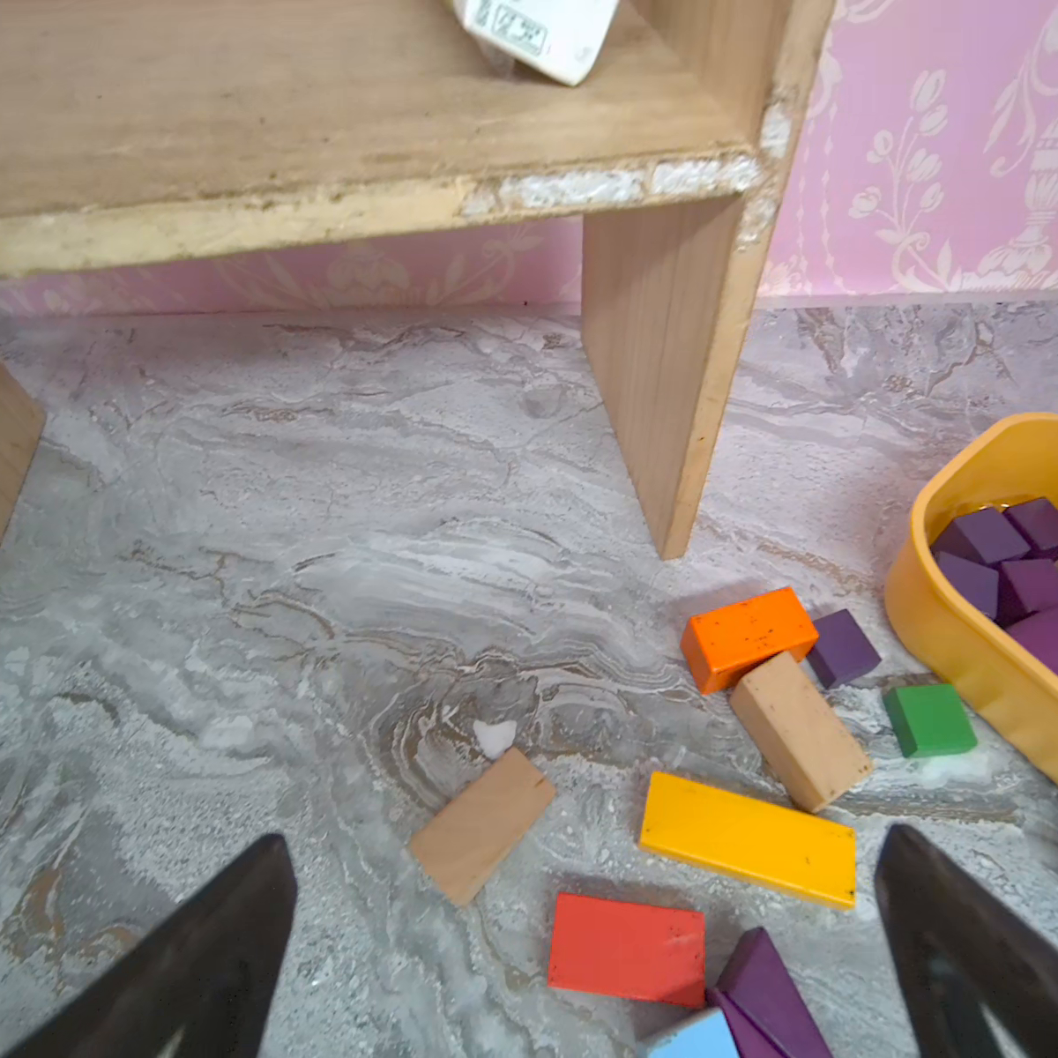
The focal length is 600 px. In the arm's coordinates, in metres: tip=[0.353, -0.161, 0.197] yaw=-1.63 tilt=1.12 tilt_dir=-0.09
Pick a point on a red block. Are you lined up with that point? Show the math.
Red block: at (626, 949)
Spot straight below the gripper: (561, 943)
Offset right in the image ≈ 0.025 m
Offset up in the image ≈ -0.002 m
Image right, in the arm's axes = (cos(yaw), sin(yaw)) = (cos(-1.63), sin(-1.63)) = (-0.059, -0.998)
Image up, in the arm's axes = (-sin(yaw), cos(yaw)) = (0.998, -0.059)
Move = offset right * image right + offset up * image up = 0.025 * (-0.059, -0.998) + (-0.002) * (0.998, -0.059) = (-0.003, -0.025) m
New position = tip + move = (0.353, -0.161) + (-0.003, -0.025) = (0.350, -0.186) m
Distance to move = sqrt((-0.003)^2 + (-0.025)^2) = 0.025 m
Lined up (within 0.02 m)? 0.025 >= 0.02, so no
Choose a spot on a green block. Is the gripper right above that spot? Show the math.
Green block: at (926, 711)
Spot straight below the gripper: (561, 943)
Offset right in the image ≈ 0.174 m
Offset up in the image ≈ 0.088 m
Image right, in the arm's axes = (cos(yaw), sin(yaw)) = (cos(-1.63), sin(-1.63)) = (-0.059, -0.998)
Image up, in the arm's axes = (-sin(yaw), cos(yaw)) = (0.998, -0.059)
Move = offset right * image right + offset up * image up = 0.174 * (-0.059, -0.998) + 0.088 * (0.998, -0.059) = (0.078, -0.179) m
New position = tip + move = (0.353, -0.161) + (0.078, -0.179) = (0.431, -0.340) m
Distance to move = sqrt(0.078^2 + (-0.179)^2) = 0.195 m
Lined up (within 0.02 m)? 0.195 >= 0.02, so no
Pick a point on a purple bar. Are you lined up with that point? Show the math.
Purple bar: at (1049, 633)
Spot straight below the gripper: (561, 943)
Offset right in the image ≈ 0.233 m
Offset up in the image ≈ 0.117 m
Image right, in the arm's axes = (cos(yaw), sin(yaw)) = (cos(-1.63), sin(-1.63)) = (-0.059, -0.998)
Image up, in the arm's axes = (-sin(yaw), cos(yaw)) = (0.998, -0.059)
Move = offset right * image right + offset up * image up = 0.233 * (-0.059, -0.998) + 0.117 * (0.998, -0.059) = (0.103, -0.239) m
New position = tip + move = (0.353, -0.161) + (0.103, -0.239) = (0.456, -0.400) m
Distance to move = sqrt(0.103^2 + (-0.239)^2) = 0.260 m
Lined up (within 0.02 m)? 0.260 >= 0.02, so no
